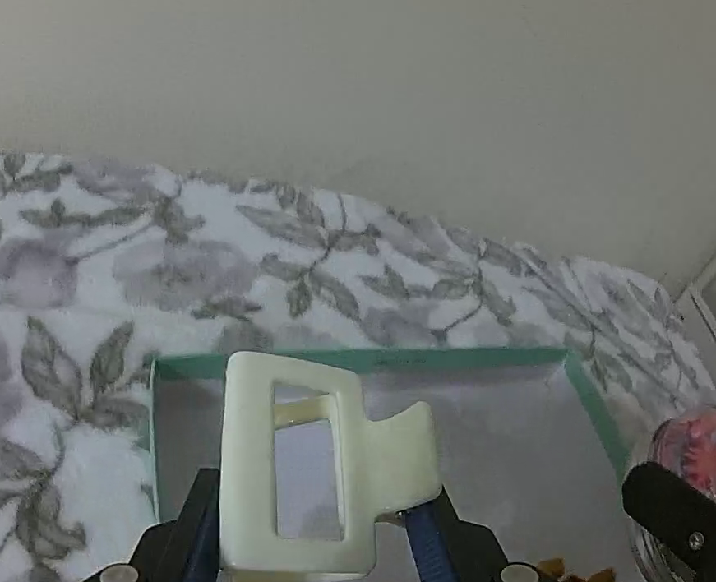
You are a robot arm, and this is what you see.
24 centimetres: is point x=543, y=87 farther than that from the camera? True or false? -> True
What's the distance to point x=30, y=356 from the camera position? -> I'd estimate 19.2 centimetres.
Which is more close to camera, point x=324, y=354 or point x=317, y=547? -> Pretty sure it's point x=317, y=547.
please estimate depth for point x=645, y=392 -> Its depth is about 32.8 centimetres.
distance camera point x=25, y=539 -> Point x=25, y=539 sits about 14.0 centimetres away.
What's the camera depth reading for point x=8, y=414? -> Maybe 17.1 centimetres.
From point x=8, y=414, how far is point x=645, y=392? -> Around 39.6 centimetres.
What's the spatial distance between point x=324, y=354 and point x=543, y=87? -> Best guess: 27.9 centimetres.
